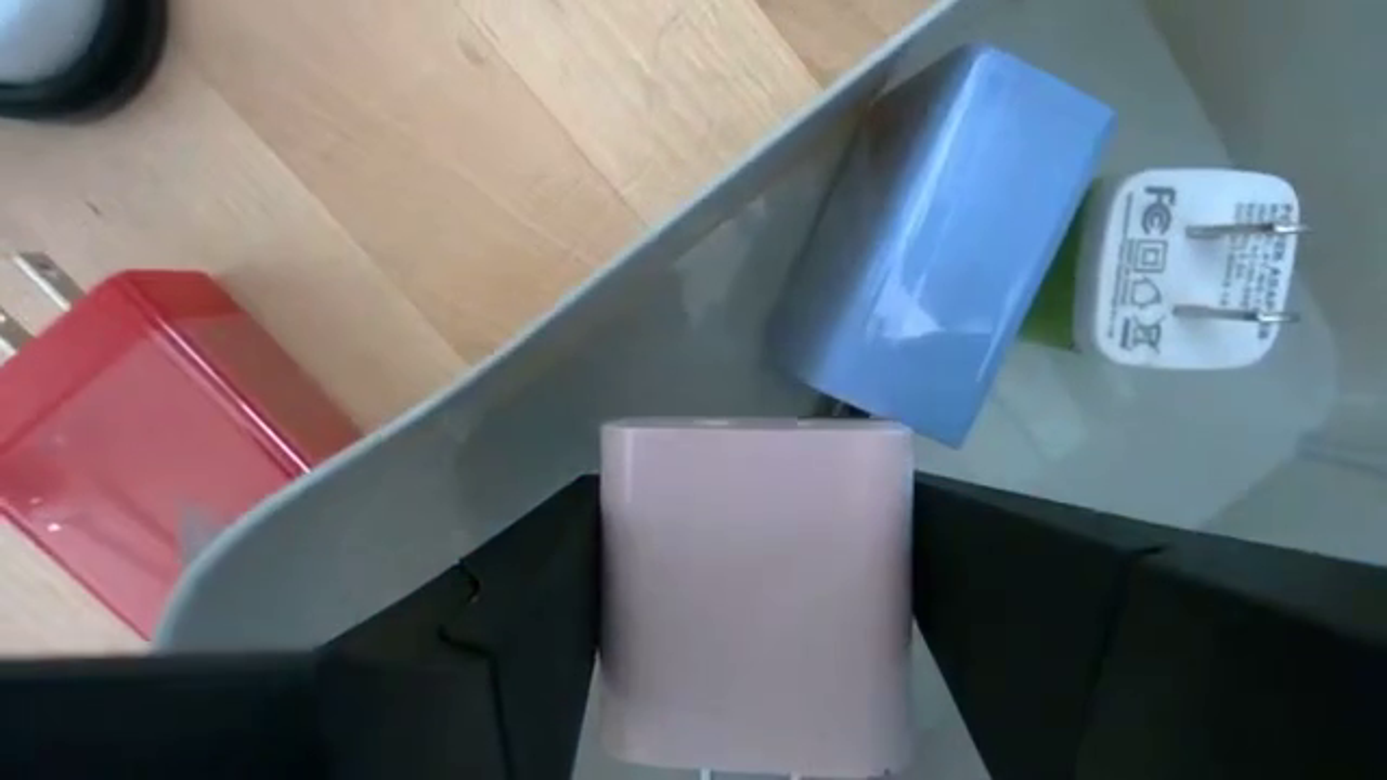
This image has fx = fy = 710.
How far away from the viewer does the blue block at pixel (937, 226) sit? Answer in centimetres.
About 10.4 cm
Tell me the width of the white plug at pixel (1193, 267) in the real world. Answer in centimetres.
About 3.2 cm
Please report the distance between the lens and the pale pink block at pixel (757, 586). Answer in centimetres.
About 8.1 cm
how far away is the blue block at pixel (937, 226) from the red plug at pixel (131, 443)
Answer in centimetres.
About 13.7 cm
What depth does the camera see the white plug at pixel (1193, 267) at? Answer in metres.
About 0.105 m
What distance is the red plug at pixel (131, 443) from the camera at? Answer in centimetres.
About 11.9 cm
